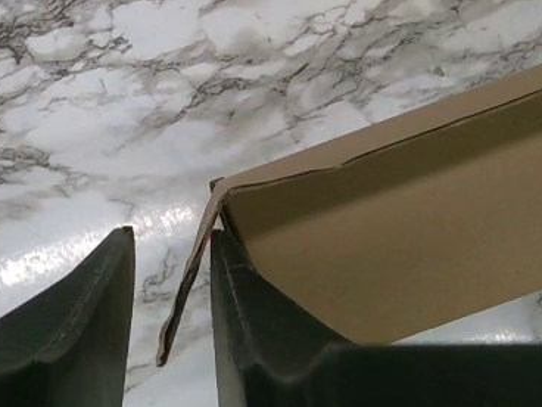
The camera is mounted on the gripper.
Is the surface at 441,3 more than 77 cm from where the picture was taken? no
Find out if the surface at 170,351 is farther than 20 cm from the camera yes
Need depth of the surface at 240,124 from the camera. 36.1 cm
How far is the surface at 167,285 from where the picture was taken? 35.0 cm
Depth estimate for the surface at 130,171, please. 35.4 cm
